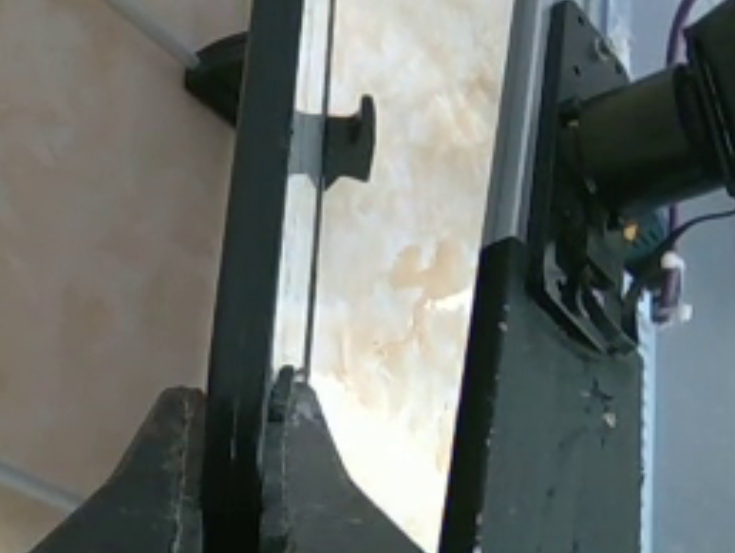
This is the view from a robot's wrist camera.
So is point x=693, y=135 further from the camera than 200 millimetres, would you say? Yes
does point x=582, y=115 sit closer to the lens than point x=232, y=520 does No
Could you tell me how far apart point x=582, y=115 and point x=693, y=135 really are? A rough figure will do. 57 millimetres
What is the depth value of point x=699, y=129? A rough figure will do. 512 millimetres
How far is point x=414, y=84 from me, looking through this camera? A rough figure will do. 470 millimetres
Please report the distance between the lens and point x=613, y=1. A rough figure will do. 682 millimetres
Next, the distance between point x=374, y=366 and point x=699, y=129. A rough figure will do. 210 millimetres
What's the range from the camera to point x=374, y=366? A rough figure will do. 392 millimetres
